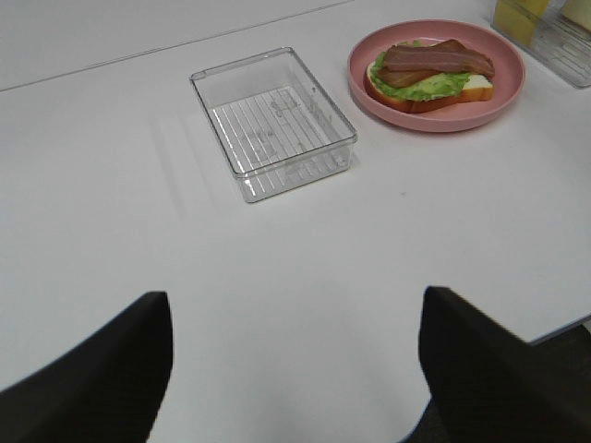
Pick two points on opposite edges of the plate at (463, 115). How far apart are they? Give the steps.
True size ≈ 20.4 cm
Edges: (348, 75), (524, 75)
Size in pixels = 524 − 348 = 176 px
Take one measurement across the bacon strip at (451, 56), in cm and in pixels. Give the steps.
True size ≈ 12.5 cm
Edges: (386, 53), (489, 59)
Size in pixels = √((489 − 386)² + (59 − 53)²) = 103 px
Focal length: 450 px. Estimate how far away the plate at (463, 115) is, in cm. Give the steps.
Depth = focal length × true size / size in pixels = 450 × 20.4 / 176 = 52.2 cm
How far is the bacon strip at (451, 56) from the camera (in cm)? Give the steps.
Depth = focal length × true size / size in pixels = 450 × 12.5 / 103 = 54.6 cm
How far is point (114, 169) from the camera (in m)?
0.518
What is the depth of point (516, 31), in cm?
61.8
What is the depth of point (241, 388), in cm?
35.2
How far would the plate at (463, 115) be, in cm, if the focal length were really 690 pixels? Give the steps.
Depth = focal length × true size / size in pixels = 690 × 20.4 / 176 = 80.0 cm
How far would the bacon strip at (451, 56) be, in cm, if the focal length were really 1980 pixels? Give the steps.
Depth = focal length × true size / size in pixels = 1980 × 12.5 / 103 = 240.3 cm
